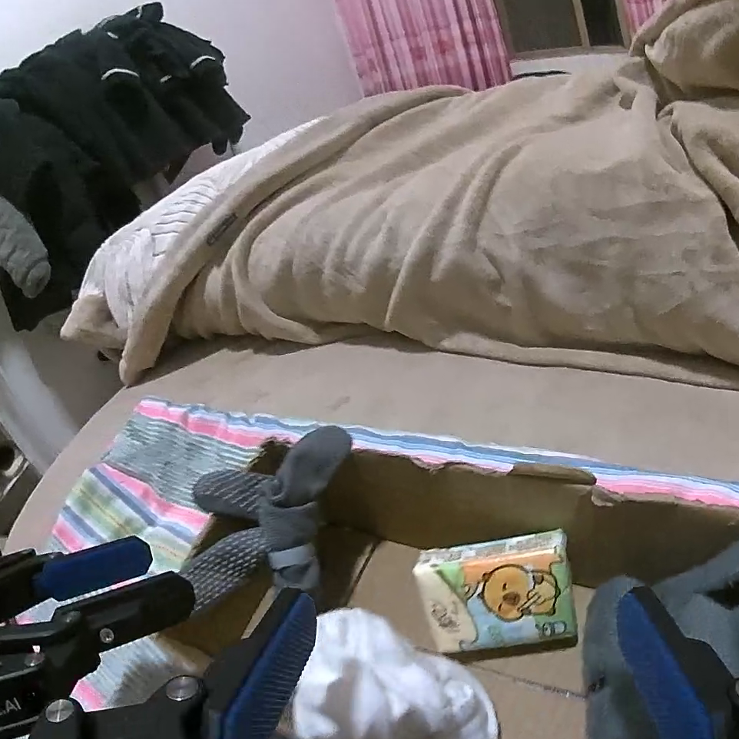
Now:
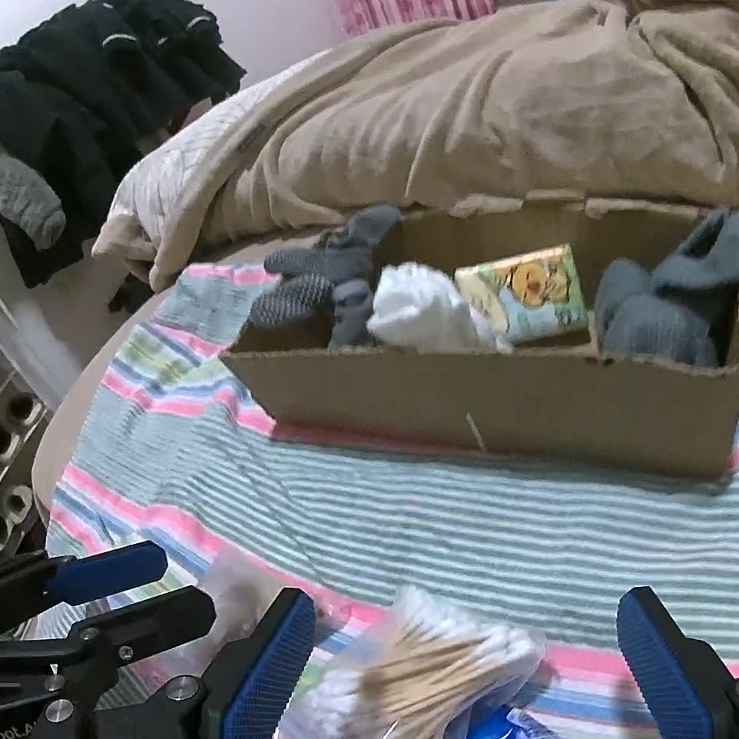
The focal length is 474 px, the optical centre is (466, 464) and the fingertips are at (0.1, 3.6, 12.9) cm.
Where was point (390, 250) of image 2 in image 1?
[342, 491]
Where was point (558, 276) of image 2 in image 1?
[544, 586]
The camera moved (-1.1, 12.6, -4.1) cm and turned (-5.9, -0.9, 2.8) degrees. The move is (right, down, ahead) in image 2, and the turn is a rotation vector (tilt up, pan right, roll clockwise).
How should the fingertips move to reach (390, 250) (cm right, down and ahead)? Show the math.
In image 1: (342, 491)
Lens distortion: too large to triangulate
Depth ≈ 27.6 cm
Right of the camera ≈ -4.8 cm
Down from the camera ≈ -13.5 cm
Offset = (right, down, depth) − fingertips = (-4.8, -13.5, 27.6) − (0.1, 3.6, 12.9) = (-4.9, -17.1, 14.7) cm
Between the fingers? no
